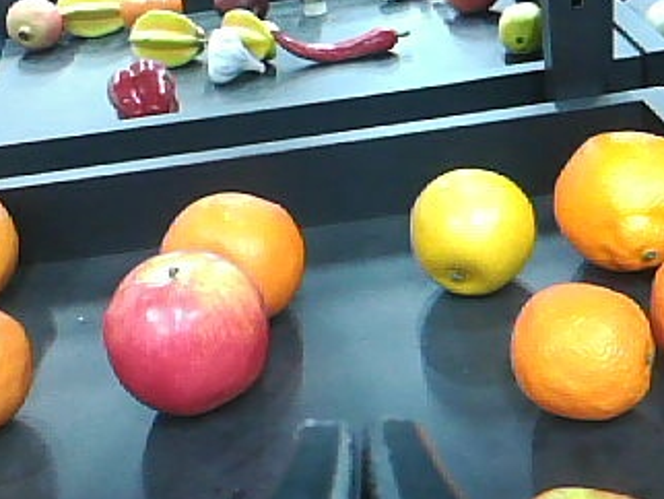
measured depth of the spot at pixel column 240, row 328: 58.7 cm
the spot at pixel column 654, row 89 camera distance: 80.8 cm
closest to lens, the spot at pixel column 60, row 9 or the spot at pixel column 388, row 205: The spot at pixel column 388, row 205
